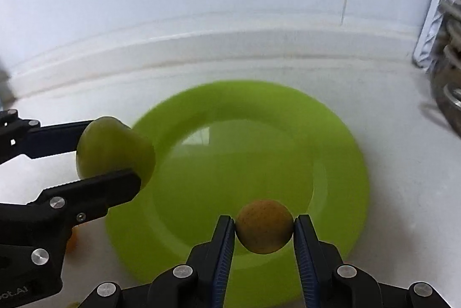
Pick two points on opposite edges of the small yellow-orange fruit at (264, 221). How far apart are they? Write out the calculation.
Real size ≈ 2.7 cm
Edges: (262, 199), (267, 254)
Size in pixels = √((267 − 262)² + (254 − 199)²) = 55 px
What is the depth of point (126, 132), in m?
0.127
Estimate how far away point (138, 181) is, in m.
0.120
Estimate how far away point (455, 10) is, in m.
0.210
